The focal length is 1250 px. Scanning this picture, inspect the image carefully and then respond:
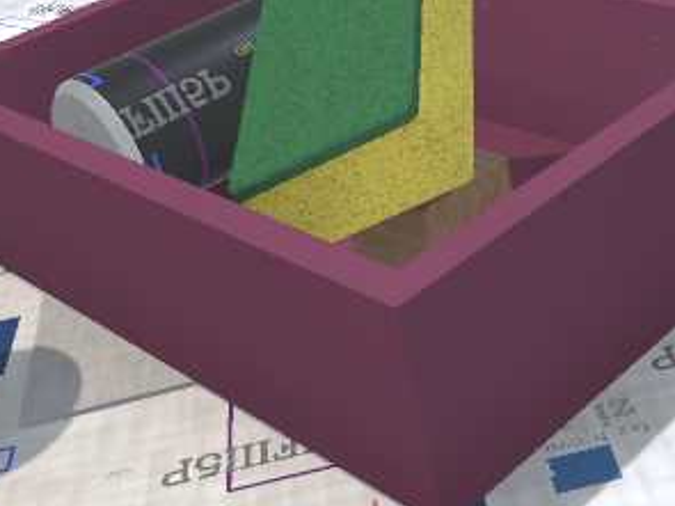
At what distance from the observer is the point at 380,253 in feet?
1.450

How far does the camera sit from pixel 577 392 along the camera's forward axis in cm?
37.5

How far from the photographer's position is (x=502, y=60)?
0.524 m

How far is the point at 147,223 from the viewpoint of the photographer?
402mm

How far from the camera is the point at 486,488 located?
1.172 ft

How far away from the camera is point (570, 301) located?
360 mm

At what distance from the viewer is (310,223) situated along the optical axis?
41.2cm

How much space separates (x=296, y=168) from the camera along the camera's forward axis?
1.290ft

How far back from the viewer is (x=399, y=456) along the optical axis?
1.148 feet
